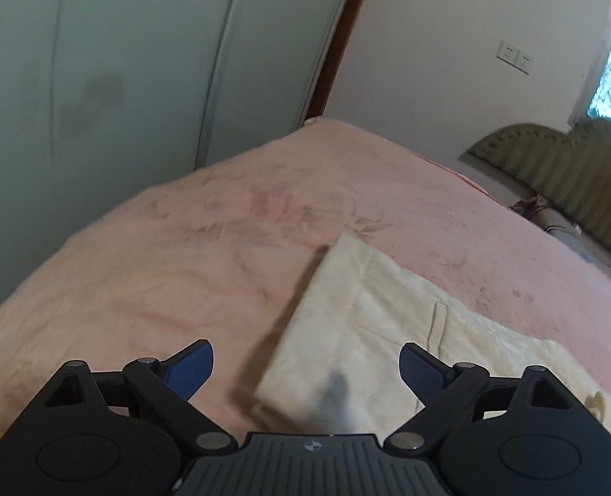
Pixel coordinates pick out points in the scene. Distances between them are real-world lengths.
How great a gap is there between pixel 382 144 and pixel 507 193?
3.278ft

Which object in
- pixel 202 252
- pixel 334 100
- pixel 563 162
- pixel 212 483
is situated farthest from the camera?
pixel 334 100

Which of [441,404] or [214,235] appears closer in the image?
[441,404]

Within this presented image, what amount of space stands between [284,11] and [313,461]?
46.32 inches

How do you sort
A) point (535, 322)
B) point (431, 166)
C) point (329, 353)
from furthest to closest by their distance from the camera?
point (431, 166)
point (535, 322)
point (329, 353)

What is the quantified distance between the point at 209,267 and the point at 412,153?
629 millimetres

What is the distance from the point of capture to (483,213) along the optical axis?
1.956ft

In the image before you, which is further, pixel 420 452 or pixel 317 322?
pixel 317 322

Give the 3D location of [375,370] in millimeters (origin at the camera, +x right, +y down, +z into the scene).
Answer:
(48, 83, 212)

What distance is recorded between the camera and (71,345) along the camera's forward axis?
158 millimetres

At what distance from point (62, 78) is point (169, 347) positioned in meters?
0.503

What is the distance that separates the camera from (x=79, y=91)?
42.5 centimetres

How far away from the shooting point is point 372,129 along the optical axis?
1508 millimetres

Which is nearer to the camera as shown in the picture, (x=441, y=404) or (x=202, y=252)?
(x=441, y=404)

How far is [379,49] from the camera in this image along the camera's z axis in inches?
51.62

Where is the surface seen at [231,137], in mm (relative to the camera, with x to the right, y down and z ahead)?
(-243, -361, 1019)

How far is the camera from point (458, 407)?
2.65 inches

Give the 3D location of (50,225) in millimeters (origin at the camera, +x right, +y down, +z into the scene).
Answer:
(-478, -51, 485)

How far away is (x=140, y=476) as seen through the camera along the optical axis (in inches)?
1.78

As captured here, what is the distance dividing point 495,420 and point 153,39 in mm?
737

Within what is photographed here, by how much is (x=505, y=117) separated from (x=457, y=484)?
1.579 metres

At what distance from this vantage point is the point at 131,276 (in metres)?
0.211

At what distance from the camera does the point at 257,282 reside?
24.8 cm
